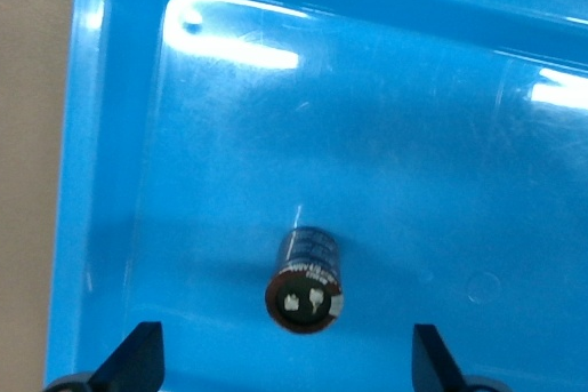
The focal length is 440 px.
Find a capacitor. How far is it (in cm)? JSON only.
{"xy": [305, 286], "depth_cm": 16.9}
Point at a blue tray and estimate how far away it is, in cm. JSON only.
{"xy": [469, 120], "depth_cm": 19.8}
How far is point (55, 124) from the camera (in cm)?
20.5
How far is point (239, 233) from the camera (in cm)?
21.3
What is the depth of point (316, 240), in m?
0.193
